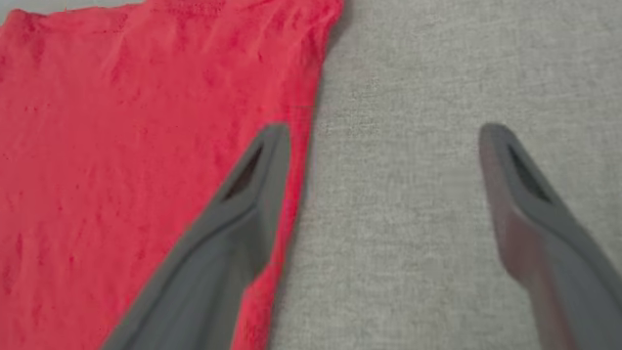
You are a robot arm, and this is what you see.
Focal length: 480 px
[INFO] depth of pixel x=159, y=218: 24 cm
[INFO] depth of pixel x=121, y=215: 25 cm
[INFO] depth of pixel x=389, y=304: 19 cm
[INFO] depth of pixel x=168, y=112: 27 cm
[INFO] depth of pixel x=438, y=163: 20 cm
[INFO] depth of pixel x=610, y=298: 6 cm
